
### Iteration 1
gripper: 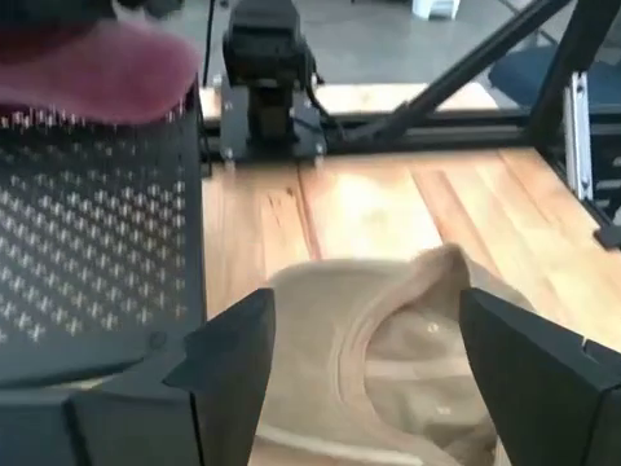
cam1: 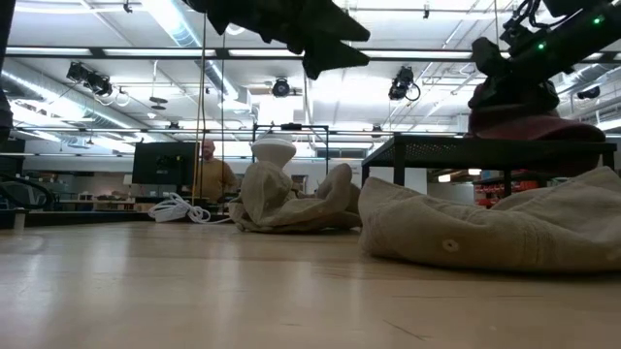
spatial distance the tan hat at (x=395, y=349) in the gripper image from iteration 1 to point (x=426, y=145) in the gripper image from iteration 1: 31.1 cm

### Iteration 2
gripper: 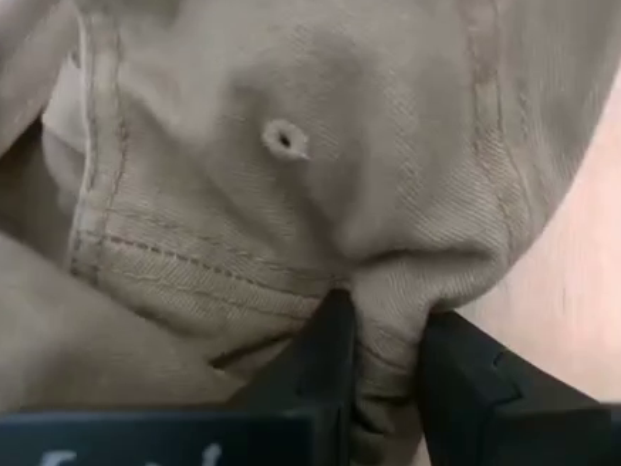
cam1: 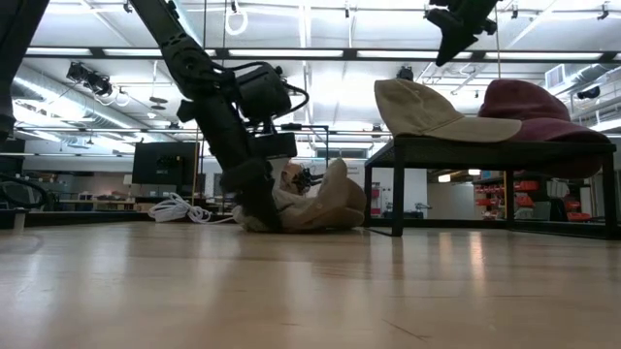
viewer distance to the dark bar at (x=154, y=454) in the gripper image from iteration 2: 3.6 cm
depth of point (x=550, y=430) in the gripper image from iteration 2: 4.4 cm
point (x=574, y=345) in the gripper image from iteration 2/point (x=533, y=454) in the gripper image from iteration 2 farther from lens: point (x=574, y=345) in the gripper image from iteration 2
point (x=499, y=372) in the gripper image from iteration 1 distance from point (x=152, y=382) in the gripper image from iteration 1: 6.6 cm
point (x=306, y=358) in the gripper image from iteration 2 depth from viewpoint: 7.2 cm
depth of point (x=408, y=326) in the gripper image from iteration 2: 8.4 cm
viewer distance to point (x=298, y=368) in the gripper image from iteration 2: 6.9 cm
